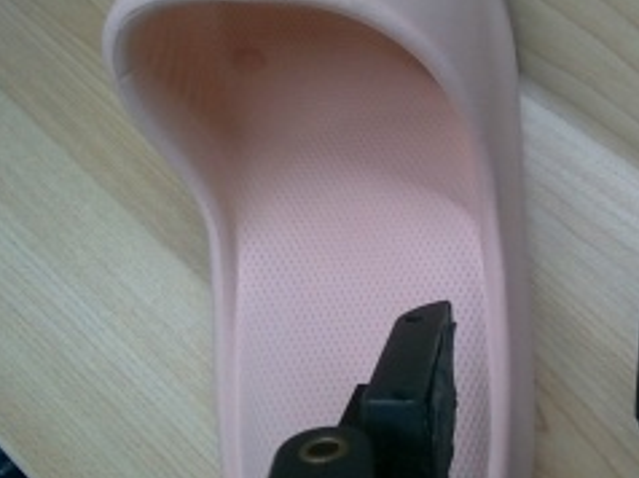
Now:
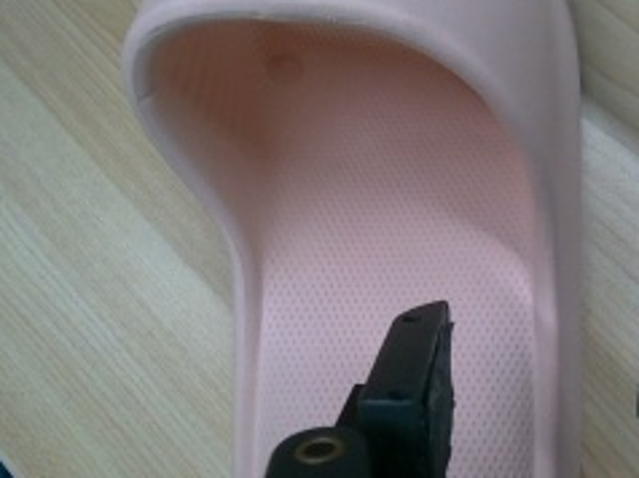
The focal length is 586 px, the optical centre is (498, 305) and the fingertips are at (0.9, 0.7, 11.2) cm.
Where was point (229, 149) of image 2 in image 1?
[200, 126]
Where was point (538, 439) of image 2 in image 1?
[493, 394]
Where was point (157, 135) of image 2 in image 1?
[136, 110]
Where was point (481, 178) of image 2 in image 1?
[431, 150]
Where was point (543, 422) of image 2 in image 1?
[497, 377]
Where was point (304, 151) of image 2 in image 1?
[269, 132]
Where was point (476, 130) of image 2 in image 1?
[423, 105]
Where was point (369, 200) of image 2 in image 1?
[331, 174]
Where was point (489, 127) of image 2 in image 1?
[436, 102]
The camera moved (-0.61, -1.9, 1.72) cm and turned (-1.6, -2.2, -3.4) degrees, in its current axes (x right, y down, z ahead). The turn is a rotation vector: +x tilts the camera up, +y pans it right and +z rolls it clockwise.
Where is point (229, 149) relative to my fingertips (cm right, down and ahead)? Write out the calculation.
In image 1: (200, 126)
Lens distortion: small
Without the rotation = (200, 126) rotated by (1.6, 2.2, 3.4) degrees = (237, 95)
Disparity in y = 95 − 149 = -54 px
Pixels from centre = 95 − 305 = -210 px
Depth = (focal length × move down − pixels from centre × move ahead) ÷ disparity = (586 × (-1.9) − (-210) × 1.72) ÷ (-54) = (-1113.4 − (-361.2)) ÷ (-54) = -752.2 ÷ (-54) = 13.9 cm
Right of the camera = (x − centre x) × depth ÷ focal length = (229 − 498) × 13.9 ÷ 586 = -6.4 cm
Down from the camera = (y − centre y) × depth ÷ focal length = (149 − 305) × 13.9 ÷ 586 = -3.7 cm
From the fingertips = (right, down, depth) − fingertips = (-6.4, -3.7, 13.9) − (0.9, 0.7, 11.2) = (-7.3, -4.4, 2.7) cm
Between the fingers? no
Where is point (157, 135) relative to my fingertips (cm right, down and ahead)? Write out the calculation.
In image 1: (136, 110)
Lens distortion: small
Without the rotation = (136, 110) rotated by (1.6, 2.2, 3.4) degrees = (175, 76)
Disparity in y = 76 − 135 = -59 px
Pixels from centre = 76 − 305 = -229 px
Depth = (focal length × move down − pixels from centre × move ahead) ÷ disparity = (586 × (-1.9) − (-229) × 1.72) ÷ (-59) = (-1113.4 − (-393.88)) ÷ (-59) = -719.52 ÷ (-59) = 12.2 cm
Right of the camera = (x − centre x) × depth ÷ focal length = (157 − 498) × 12.2 ÷ 586 = -7.1 cm
Down from the camera = (y − centre y) × depth ÷ focal length = (135 − 305) × 12.2 ÷ 586 = -3.5 cm
From the fingertips = (right, down, depth) − fingertips = (-7.1, -3.5, 12.2) − (0.9, 0.7, 11.2) = (-8.0, -4.2, 1.0) cm
Between the fingers? no
